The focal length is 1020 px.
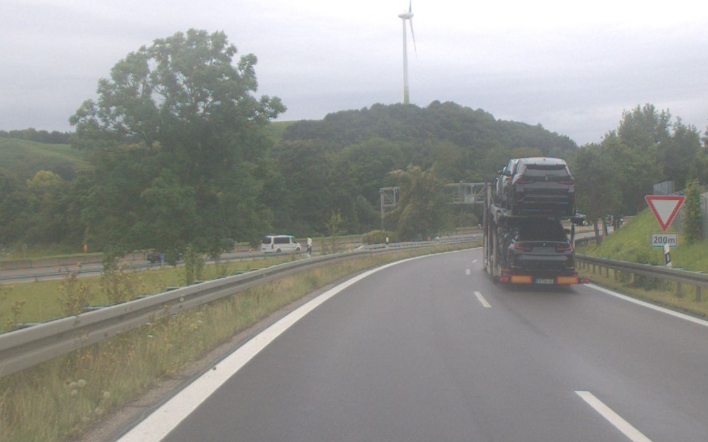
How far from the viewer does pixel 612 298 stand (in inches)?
1189

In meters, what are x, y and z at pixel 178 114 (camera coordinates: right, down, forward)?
(-9.18, -5.32, 53.97)

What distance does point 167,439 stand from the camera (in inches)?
301

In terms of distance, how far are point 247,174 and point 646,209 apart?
26.0m

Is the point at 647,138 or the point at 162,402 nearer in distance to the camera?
the point at 162,402

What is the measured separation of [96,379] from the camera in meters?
9.14

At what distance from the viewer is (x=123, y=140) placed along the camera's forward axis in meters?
54.5

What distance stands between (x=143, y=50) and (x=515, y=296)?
3192 cm

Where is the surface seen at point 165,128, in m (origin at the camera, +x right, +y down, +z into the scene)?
(-9.21, -4.33, 50.29)

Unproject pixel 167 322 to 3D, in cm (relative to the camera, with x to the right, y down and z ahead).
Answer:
(-243, 127, 1335)

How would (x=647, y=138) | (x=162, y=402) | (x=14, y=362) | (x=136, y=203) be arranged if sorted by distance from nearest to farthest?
(x=14, y=362) → (x=162, y=402) → (x=647, y=138) → (x=136, y=203)

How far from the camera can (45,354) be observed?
26.9 feet

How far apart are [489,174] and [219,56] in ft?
79.9

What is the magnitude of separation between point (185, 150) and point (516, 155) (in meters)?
28.8

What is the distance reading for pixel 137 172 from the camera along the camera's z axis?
54226 mm

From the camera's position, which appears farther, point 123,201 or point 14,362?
point 123,201

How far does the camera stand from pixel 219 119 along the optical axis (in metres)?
51.4

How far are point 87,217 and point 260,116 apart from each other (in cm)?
980

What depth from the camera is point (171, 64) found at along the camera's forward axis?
50.0m

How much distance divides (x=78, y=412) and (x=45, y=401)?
590mm

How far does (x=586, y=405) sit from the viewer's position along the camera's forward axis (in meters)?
9.49

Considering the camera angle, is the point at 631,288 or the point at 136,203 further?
the point at 136,203

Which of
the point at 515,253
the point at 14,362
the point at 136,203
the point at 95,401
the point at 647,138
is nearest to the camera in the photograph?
the point at 14,362
